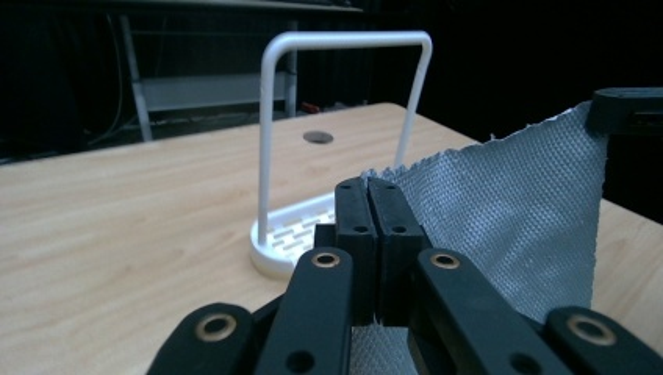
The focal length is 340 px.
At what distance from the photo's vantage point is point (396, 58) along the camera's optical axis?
4.784 feet

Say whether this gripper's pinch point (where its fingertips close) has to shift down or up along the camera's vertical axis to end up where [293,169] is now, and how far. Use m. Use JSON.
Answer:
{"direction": "up", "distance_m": 0.032}

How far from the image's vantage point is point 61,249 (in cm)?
29.6

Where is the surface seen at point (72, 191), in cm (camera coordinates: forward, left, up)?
(36.8, 28.3, -0.4)

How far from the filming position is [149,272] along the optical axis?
285mm

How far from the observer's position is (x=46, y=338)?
230 millimetres

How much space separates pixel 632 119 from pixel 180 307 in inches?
12.86

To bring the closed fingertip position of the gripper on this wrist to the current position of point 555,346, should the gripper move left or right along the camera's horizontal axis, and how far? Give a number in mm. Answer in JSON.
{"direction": "right", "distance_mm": 27}

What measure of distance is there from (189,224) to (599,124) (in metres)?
0.343

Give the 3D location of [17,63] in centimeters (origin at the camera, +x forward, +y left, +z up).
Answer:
(123.2, 114.6, 45.5)

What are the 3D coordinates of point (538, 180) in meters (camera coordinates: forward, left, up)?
(0.196, -0.120, 0.004)

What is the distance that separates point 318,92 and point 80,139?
1.501 meters

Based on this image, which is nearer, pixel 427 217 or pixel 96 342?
pixel 427 217

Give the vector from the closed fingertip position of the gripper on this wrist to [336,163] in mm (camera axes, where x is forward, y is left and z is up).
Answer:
(366, 2, 42)

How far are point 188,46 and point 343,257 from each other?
200.4 cm

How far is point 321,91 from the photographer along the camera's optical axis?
2.439 metres

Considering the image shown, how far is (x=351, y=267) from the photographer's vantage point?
69 mm

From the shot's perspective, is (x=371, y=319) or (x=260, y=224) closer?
(x=371, y=319)

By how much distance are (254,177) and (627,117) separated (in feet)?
1.168

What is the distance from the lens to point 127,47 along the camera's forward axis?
135.5 centimetres

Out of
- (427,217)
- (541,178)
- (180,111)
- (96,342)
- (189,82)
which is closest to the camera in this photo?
(427,217)

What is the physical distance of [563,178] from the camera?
19.8 cm

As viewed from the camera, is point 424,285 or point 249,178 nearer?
point 424,285

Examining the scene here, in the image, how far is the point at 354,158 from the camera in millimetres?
497

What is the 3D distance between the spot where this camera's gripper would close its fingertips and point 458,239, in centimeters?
8.8

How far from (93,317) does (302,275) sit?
25.7 centimetres

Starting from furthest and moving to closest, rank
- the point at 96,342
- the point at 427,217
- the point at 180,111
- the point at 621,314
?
1. the point at 180,111
2. the point at 621,314
3. the point at 96,342
4. the point at 427,217
